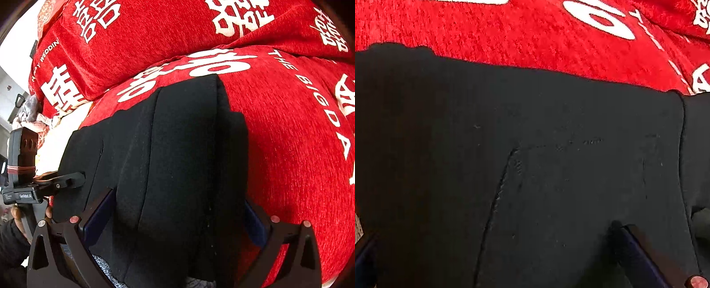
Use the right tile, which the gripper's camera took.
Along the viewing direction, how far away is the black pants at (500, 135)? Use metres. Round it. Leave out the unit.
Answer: 0.10
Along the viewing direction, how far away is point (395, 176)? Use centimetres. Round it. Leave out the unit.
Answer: 9
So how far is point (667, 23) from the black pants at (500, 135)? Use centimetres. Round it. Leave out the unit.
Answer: 56
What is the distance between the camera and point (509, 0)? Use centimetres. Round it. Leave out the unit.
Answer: 23
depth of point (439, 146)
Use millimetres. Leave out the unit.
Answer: 93
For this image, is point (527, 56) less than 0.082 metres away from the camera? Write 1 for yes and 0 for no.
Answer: 0
